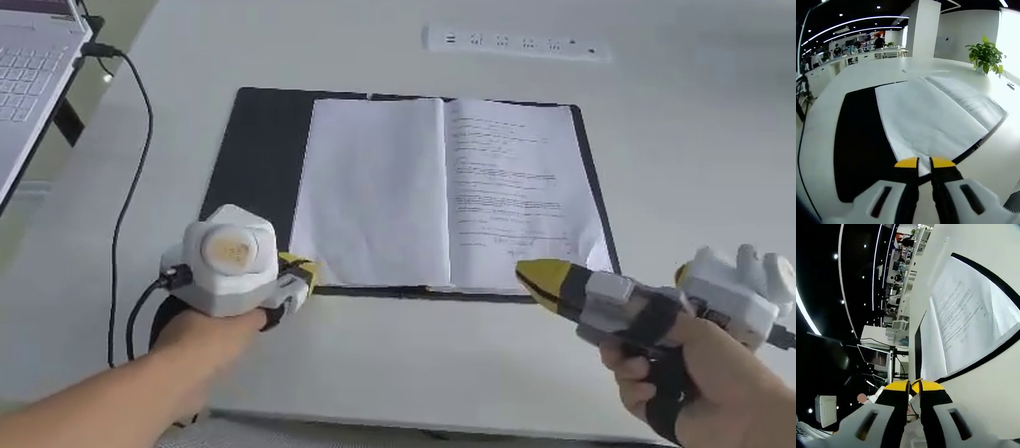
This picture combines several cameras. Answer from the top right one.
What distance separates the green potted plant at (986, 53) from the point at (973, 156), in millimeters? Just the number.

870

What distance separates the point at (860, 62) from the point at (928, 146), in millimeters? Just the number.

991

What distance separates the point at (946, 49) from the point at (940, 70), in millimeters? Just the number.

3008

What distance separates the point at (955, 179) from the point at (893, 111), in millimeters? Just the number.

184

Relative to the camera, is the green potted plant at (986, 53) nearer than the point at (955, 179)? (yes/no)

no

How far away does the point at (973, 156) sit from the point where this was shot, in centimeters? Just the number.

12.8

